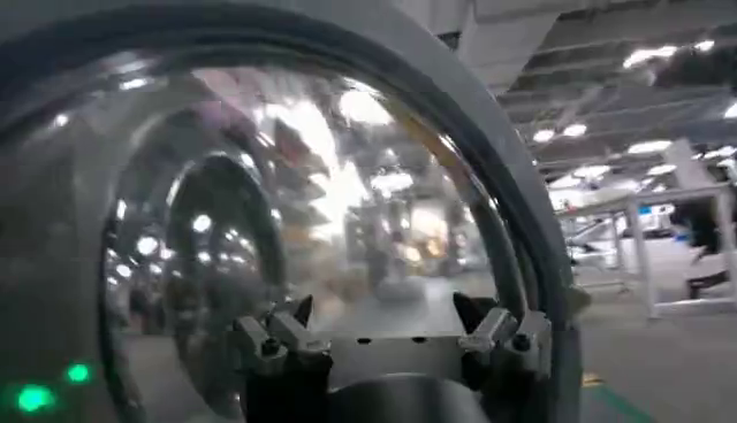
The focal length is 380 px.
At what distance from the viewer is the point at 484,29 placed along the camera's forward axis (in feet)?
18.270
